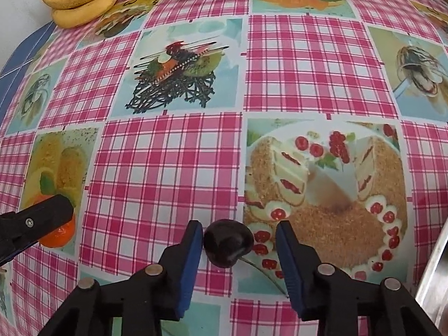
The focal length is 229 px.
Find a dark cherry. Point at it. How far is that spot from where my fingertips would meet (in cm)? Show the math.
Where the fingertips would meet: pixel (238, 231), depth ≈ 12.9 cm
Dark cherry: pixel (228, 243), depth ≈ 11.3 cm
Forward = object depth - fingertip depth = 11.3 - 12.9 = -1.6 cm
Right of the fingertips ≈ -0.6 cm
Down from the fingertips ≈ 0.2 cm
Distance = sqrt(forward^2 + right^2 + down^2) = sqrt((-1.6)^2 + (-0.6)^2 + 0.2^2) = 1.7 cm
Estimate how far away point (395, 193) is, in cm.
12.5
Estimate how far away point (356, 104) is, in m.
0.149
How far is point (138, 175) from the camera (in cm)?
15.3
